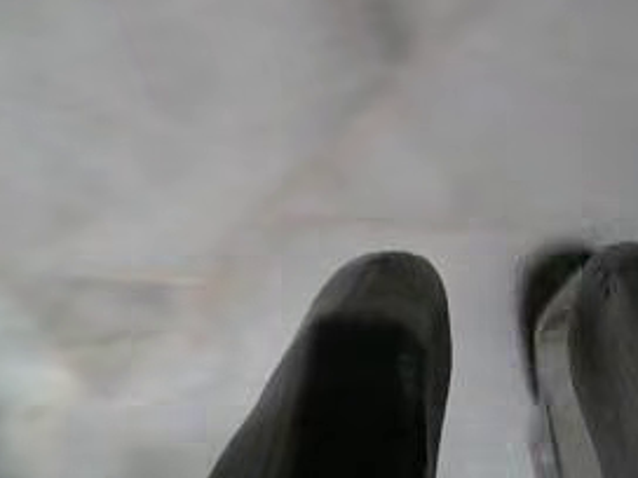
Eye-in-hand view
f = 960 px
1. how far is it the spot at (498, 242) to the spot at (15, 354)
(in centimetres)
roughly 37.4 cm
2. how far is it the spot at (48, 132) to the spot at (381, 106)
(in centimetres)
roughly 26.4 cm
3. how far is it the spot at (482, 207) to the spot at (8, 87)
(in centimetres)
roughly 38.2 cm
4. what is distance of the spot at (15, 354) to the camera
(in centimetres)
Roughly 74.8 cm.
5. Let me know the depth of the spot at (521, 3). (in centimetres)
The depth is 62.7 cm.
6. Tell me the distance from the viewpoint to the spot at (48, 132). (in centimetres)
75.1 cm or so.
